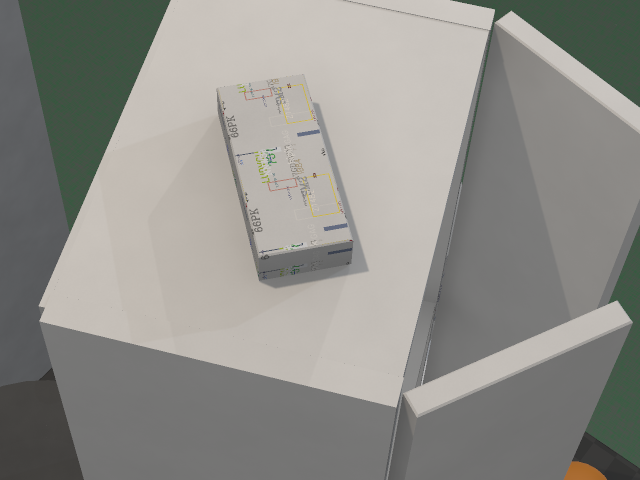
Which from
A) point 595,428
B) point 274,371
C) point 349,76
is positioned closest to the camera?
point 274,371

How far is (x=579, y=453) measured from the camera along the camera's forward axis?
1288mm

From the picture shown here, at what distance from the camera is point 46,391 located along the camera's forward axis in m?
1.29

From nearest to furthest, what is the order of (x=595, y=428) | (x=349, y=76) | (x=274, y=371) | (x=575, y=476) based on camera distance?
1. (x=274, y=371)
2. (x=349, y=76)
3. (x=575, y=476)
4. (x=595, y=428)

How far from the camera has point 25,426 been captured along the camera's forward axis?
50.30 inches

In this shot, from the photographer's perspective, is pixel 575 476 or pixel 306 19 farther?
pixel 575 476

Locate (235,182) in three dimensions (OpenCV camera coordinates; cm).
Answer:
(-4.3, -2.9, 69.4)

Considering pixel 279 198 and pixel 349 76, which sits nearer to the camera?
pixel 279 198

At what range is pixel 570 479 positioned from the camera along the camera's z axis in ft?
3.94

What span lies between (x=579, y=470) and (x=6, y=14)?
784mm

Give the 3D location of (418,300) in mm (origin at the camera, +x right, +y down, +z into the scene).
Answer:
(48, 29, 662)

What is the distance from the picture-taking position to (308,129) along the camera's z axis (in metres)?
0.69

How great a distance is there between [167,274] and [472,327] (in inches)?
15.28

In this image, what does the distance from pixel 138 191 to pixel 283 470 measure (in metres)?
0.17

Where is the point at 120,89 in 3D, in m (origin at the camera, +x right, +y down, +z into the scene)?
(-0.372, -0.281, 2.536)

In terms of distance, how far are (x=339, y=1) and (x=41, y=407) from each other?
2.137ft

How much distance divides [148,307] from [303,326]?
0.07 meters

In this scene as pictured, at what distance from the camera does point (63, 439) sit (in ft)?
4.18

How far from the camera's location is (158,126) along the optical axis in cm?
71.6

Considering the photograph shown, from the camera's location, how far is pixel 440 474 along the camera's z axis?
0.71m

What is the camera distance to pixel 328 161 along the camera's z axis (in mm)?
679

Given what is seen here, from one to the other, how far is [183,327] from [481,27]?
9.86 inches

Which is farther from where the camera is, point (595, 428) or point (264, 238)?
point (595, 428)
